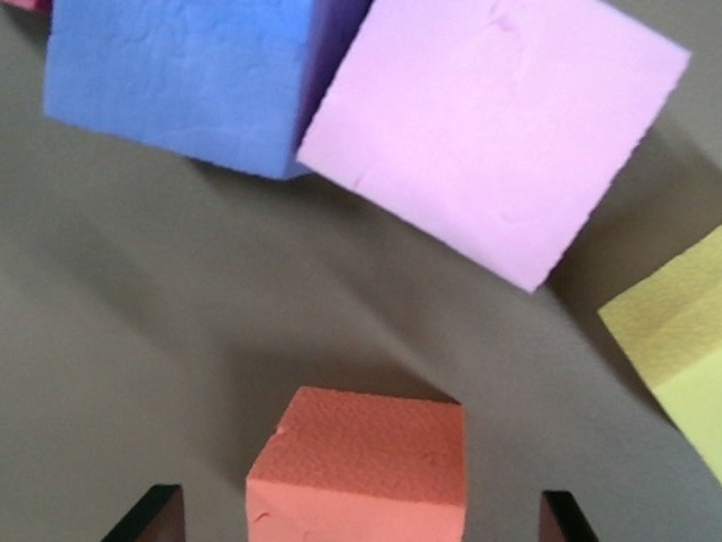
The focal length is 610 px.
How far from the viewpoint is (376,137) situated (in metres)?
0.135

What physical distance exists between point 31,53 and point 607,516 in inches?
10.06

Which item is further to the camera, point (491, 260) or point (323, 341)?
point (323, 341)

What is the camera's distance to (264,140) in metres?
0.140

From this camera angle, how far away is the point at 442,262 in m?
0.201

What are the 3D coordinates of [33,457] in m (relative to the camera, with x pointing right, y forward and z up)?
(-0.130, 0.245, -0.074)

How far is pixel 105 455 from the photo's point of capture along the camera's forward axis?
0.240m

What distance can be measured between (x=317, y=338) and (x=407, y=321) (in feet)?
0.108

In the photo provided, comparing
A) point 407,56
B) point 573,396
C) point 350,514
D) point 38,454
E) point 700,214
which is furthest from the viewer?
point 38,454

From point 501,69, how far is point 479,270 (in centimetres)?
8.5

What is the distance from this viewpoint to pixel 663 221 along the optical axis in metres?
0.186

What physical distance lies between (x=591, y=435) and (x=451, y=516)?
7.7 centimetres

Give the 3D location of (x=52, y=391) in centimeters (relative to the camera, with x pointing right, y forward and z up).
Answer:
(-11.7, 23.6, -4.6)

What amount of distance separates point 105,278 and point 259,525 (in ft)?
0.352

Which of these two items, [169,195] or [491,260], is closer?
[491,260]

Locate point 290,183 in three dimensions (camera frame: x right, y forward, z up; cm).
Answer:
(-2.3, 20.2, 2.9)

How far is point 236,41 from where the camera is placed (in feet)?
0.445

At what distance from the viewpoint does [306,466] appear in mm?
171

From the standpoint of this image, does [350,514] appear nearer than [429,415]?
Yes

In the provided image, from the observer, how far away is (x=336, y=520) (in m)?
0.162

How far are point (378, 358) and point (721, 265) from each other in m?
0.113

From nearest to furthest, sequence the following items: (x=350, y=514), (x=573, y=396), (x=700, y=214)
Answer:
1. (x=350, y=514)
2. (x=700, y=214)
3. (x=573, y=396)

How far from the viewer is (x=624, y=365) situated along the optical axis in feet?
0.656
